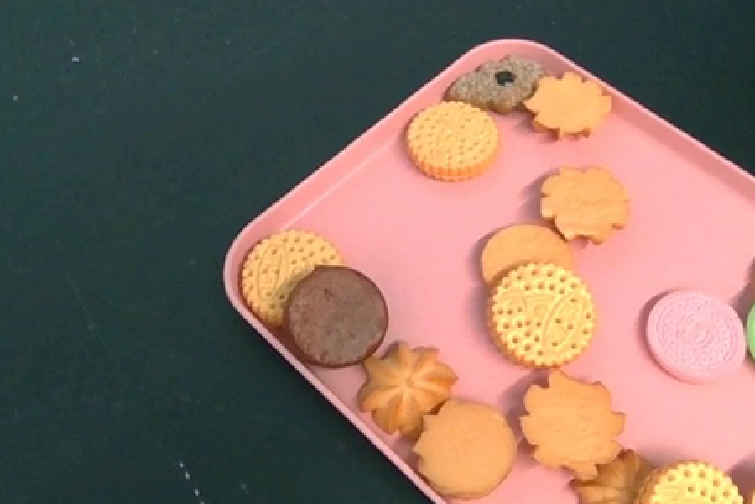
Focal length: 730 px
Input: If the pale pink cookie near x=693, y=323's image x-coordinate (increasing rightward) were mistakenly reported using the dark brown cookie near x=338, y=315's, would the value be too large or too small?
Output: too small
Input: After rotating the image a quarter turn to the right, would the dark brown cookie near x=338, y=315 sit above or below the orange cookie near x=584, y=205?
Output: above
